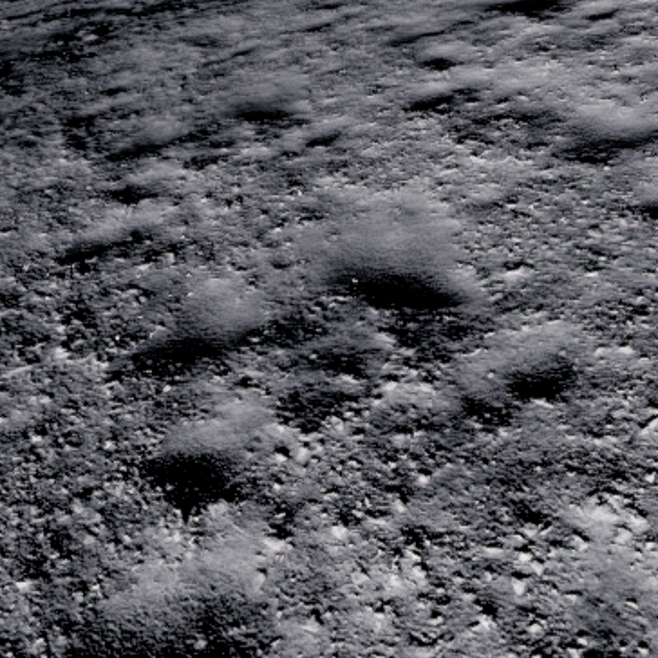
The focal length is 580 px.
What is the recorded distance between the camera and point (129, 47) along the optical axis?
1176 centimetres

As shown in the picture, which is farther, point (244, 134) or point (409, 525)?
point (244, 134)

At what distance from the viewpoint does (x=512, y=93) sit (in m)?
6.10

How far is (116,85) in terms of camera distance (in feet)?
33.1

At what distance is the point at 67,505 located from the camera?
4.19 metres

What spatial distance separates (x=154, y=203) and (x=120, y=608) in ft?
14.1

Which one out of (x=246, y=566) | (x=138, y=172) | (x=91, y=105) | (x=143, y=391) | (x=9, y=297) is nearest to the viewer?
(x=246, y=566)

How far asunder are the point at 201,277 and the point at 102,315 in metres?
0.91

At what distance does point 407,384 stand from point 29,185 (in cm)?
631

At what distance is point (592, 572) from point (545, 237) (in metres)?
2.52

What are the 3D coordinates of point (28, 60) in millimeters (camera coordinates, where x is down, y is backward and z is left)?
(-6143, -13277, 6743)

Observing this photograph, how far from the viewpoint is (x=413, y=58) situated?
740cm

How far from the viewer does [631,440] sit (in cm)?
324

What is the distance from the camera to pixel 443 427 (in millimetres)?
3671

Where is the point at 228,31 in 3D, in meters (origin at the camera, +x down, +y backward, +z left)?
(-5.70, -10.63, 1.90)

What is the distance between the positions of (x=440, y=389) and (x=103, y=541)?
7.31 feet

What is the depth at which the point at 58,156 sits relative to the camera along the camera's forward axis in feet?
27.5

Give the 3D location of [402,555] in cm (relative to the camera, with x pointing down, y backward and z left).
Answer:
(117, -327, -41)

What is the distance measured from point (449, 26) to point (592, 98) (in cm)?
322

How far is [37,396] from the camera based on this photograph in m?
4.98

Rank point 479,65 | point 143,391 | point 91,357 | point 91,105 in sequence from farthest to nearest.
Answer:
point 91,105 > point 479,65 > point 91,357 > point 143,391

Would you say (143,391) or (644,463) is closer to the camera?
(644,463)

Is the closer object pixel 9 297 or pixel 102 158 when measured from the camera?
pixel 9 297
